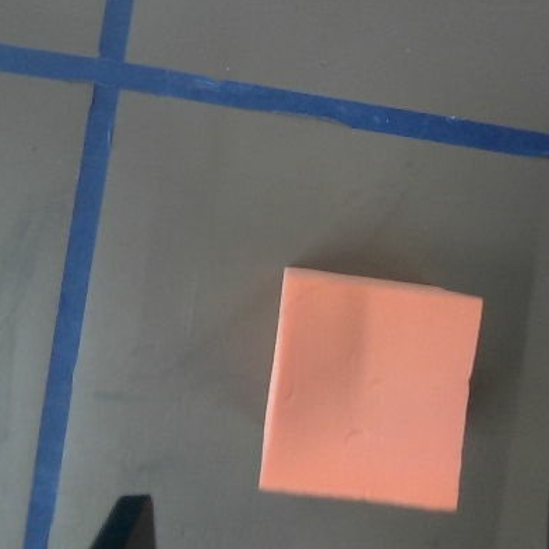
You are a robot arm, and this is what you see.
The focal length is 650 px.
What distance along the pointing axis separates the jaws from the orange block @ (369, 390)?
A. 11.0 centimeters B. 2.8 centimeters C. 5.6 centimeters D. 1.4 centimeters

B

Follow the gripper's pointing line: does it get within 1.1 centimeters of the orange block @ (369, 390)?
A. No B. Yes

A

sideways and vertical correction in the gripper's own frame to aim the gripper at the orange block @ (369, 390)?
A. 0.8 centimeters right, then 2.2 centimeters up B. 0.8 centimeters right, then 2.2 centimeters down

A

